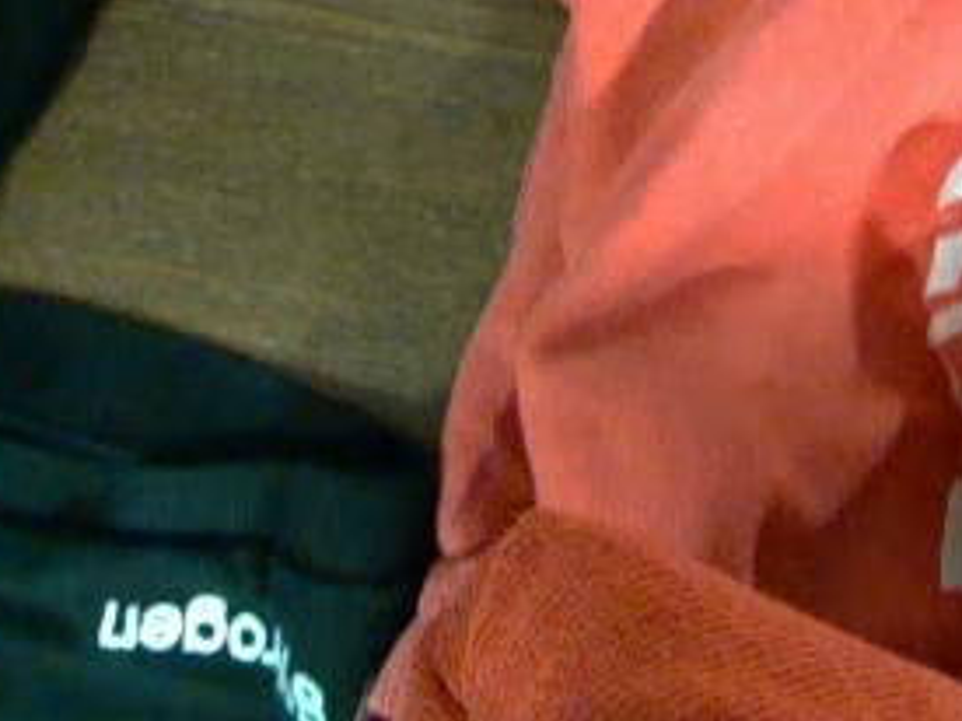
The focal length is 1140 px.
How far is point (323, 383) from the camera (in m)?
0.192
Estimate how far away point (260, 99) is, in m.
0.200
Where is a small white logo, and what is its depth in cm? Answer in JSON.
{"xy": [197, 628], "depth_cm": 18.2}
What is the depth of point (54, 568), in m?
0.185
